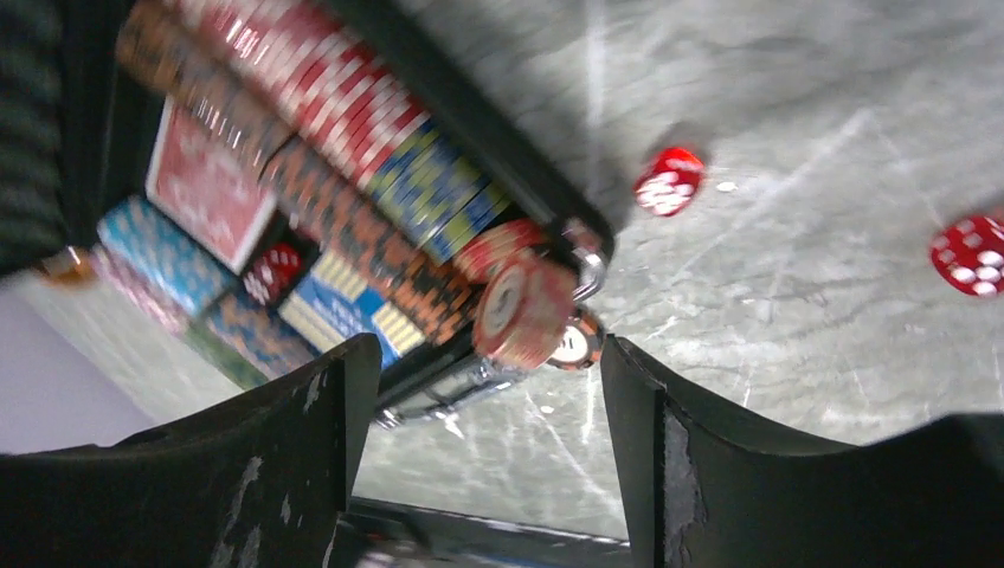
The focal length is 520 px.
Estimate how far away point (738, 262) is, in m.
0.199
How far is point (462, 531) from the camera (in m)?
0.462
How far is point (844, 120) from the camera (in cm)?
15.6
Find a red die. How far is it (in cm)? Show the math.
Pixel: (967, 247)
Edge pixels: (967, 219), (967, 292)
Size in the image = 292 - 219 = 73 px
Actual size ≈ 2.3 cm
Depth = focal length · actual size / size in the image = 520 · 2.3 / 73 = 16.4 cm
